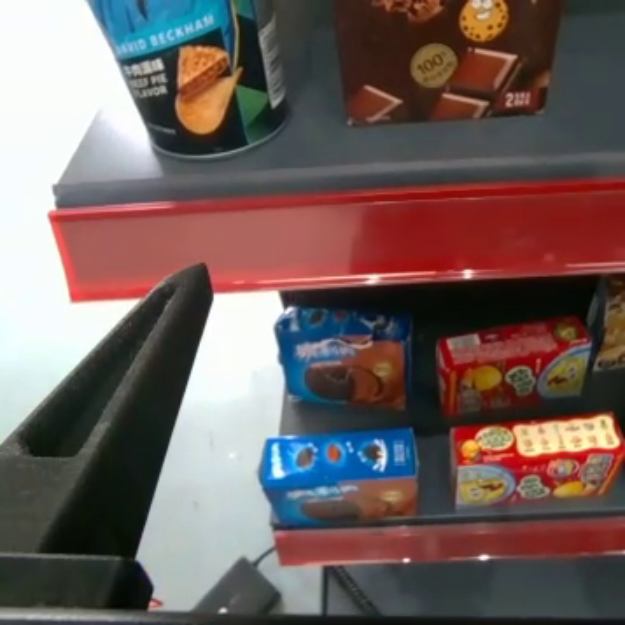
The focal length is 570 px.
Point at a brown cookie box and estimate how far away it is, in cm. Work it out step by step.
Pixel: (485, 77)
Edge pixels: (340, 63), (552, 63)
Size in the image = 552 − 340 = 212 px
Real size ≈ 8.9 cm
Depth = focal length × real size / size in the image = 570 × 8.9 / 212 = 23.9 cm
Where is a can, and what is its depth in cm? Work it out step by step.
Pixel: (195, 46)
Edge pixels: (125, 79), (282, 79)
Size in the image = 282 − 125 = 157 px
Real size ≈ 6.5 cm
Depth = focal length × real size / size in the image = 570 × 6.5 / 157 = 23.6 cm
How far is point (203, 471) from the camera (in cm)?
117.3
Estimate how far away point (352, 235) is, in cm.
24.7
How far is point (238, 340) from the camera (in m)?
1.360
